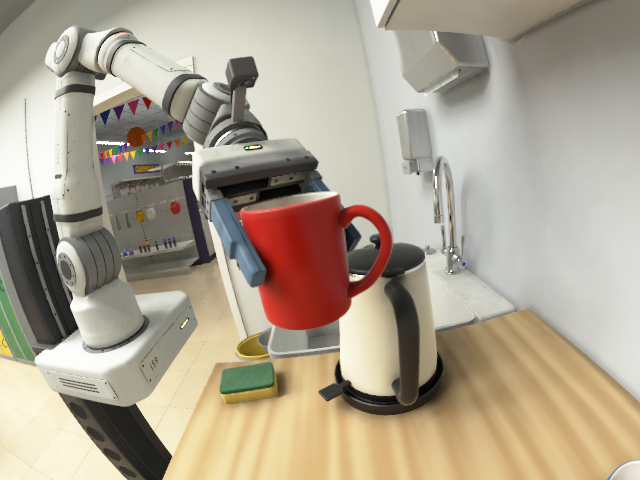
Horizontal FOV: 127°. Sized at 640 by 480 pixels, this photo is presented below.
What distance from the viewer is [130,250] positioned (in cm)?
411.0

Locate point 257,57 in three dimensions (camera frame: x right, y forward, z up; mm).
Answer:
(-400, 1560, 1167)

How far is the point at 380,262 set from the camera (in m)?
0.21

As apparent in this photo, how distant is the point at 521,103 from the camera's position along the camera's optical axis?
43.4cm

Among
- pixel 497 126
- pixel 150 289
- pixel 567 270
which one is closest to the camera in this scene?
pixel 567 270

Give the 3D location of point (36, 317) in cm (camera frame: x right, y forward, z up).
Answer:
(-62.0, 39.5, -17.0)

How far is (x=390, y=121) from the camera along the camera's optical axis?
1427mm

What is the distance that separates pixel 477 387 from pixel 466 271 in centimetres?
52.1

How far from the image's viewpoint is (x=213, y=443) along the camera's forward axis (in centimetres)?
33.1

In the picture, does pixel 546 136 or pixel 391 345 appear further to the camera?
pixel 546 136

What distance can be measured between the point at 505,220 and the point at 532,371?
14.56 inches

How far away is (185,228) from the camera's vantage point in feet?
14.54

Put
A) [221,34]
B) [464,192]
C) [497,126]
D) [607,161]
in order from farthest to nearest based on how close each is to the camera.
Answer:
1. [221,34]
2. [464,192]
3. [497,126]
4. [607,161]

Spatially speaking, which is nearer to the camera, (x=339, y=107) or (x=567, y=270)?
(x=567, y=270)

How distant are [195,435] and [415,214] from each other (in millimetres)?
1238

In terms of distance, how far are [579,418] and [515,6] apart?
0.60 metres

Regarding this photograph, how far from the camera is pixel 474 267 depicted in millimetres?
786

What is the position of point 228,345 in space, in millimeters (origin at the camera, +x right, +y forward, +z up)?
(-736, 2134, -849)

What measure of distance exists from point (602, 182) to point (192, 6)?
7.741 feet

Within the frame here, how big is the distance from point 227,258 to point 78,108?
5.262 feet

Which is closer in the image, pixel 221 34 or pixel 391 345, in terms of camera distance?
pixel 391 345

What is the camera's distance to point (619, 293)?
26.1cm

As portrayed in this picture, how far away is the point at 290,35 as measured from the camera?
1.52 meters
